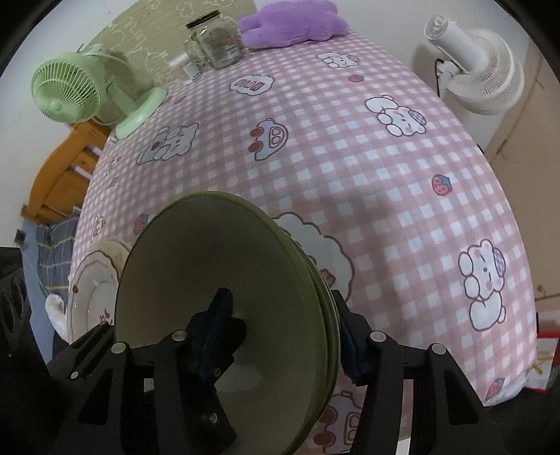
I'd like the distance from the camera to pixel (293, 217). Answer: 188 mm.
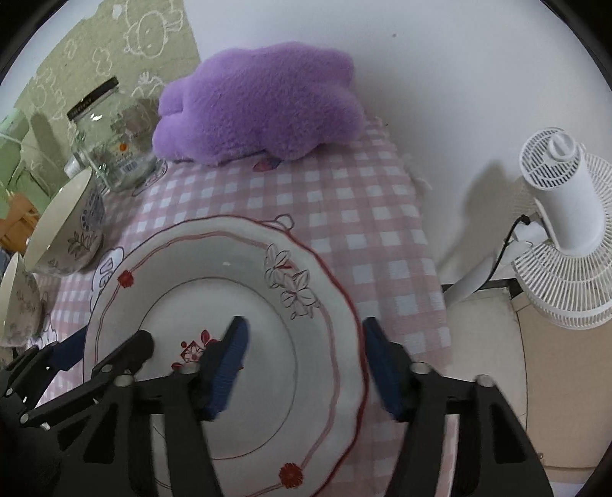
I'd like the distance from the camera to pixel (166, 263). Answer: 136 mm.
